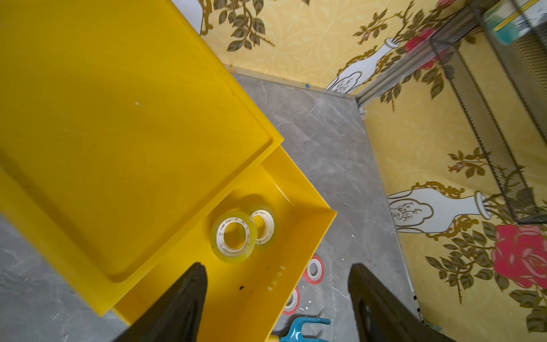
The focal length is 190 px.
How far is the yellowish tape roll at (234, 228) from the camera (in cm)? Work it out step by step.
True size ≈ 4.8 cm
Edges: (210, 236), (256, 236)
Size in pixels = 256 − 210 = 46 px
Distance from the camera = focal length × true size ÷ size in pixels = 190 × 4.8 ÷ 46 = 19.8 cm
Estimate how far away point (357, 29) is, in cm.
49.1
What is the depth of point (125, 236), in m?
0.127
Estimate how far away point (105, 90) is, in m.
0.147
